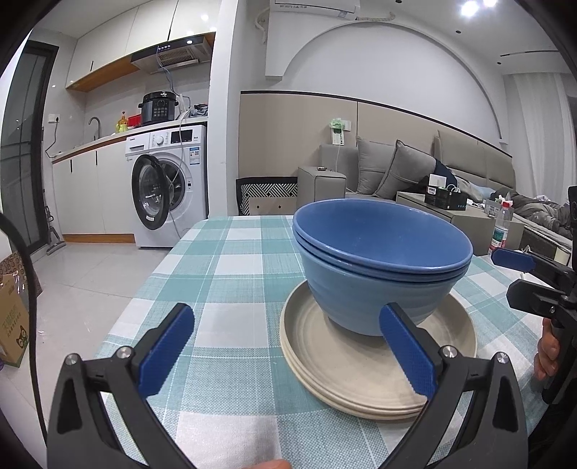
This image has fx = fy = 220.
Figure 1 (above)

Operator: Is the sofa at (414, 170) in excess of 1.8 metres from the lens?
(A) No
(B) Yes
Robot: A
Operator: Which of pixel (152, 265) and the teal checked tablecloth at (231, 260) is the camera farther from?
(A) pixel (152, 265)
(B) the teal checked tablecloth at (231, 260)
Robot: A
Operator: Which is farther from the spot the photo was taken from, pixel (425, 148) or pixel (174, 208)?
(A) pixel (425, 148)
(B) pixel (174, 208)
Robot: A
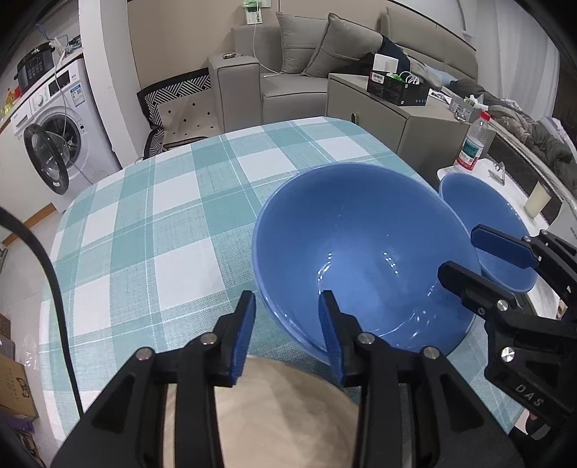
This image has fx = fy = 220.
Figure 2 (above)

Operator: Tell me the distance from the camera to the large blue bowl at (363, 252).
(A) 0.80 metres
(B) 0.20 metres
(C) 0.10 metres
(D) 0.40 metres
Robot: B
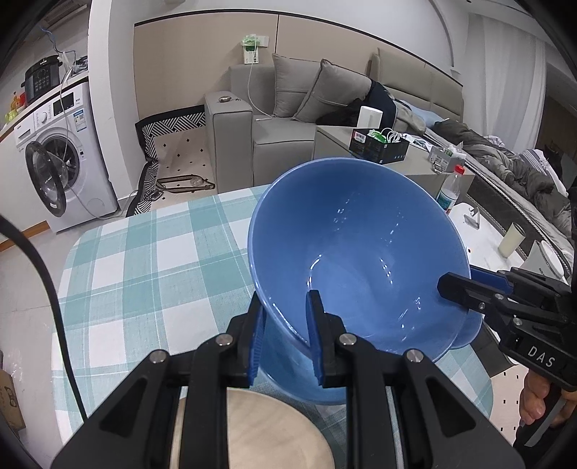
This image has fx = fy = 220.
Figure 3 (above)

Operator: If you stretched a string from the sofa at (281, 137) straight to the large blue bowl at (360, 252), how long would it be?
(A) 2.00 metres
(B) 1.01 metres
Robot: B
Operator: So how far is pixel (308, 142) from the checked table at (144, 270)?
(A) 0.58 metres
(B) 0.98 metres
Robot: B
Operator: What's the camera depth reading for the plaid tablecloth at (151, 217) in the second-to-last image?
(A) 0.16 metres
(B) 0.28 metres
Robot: B
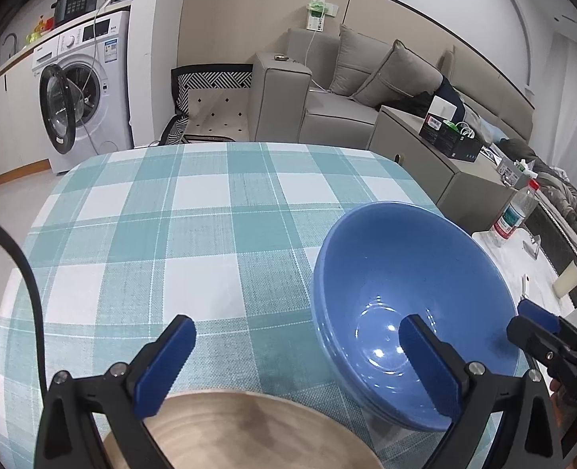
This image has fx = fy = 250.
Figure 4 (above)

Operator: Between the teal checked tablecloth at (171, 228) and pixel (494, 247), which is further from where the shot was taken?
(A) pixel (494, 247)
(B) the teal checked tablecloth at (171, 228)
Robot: A
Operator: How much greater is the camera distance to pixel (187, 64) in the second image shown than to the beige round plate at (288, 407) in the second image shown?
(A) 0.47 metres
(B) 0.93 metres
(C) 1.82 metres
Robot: B
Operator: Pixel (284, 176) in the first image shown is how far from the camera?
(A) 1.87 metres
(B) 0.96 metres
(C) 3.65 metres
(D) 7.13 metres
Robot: A
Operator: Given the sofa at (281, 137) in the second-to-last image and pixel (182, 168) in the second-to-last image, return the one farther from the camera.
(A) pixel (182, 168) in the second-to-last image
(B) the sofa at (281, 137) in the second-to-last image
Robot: A
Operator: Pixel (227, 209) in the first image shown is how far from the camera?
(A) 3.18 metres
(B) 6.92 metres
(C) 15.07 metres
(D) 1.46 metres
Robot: D
